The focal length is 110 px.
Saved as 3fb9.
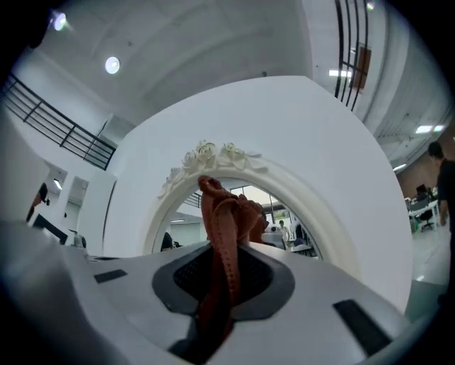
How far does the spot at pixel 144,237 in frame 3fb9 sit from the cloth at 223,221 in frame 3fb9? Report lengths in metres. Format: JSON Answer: {"answer_m": 0.324}
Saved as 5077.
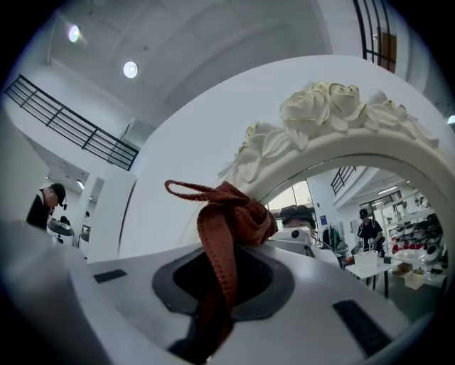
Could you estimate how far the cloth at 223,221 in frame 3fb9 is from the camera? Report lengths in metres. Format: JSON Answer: {"answer_m": 0.086}
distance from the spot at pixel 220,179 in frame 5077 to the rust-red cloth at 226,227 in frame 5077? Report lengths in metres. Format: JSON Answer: {"answer_m": 0.061}
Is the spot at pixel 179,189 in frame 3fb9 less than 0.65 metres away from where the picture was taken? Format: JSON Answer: {"answer": true}
